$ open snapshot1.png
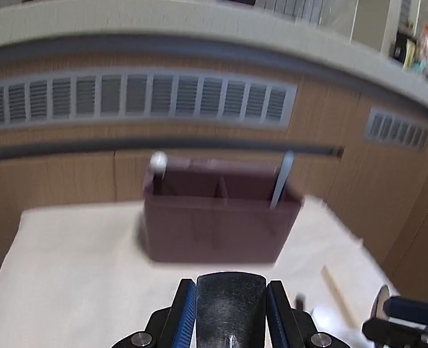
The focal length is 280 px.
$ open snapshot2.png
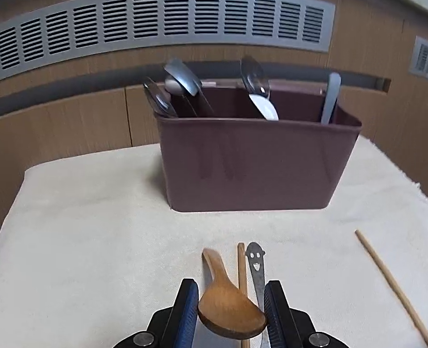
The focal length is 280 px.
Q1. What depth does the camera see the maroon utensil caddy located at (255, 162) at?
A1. 24.0 centimetres

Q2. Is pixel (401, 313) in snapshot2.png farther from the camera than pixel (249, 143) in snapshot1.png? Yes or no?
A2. No

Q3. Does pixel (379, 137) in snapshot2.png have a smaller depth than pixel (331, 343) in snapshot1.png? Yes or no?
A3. No

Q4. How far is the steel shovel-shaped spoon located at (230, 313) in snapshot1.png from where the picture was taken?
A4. 10.5 centimetres

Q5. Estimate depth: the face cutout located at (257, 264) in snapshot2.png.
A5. 22.4 centimetres

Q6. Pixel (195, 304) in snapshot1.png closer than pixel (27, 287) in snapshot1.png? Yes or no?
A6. Yes

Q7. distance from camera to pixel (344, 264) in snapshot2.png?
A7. 22.3 centimetres

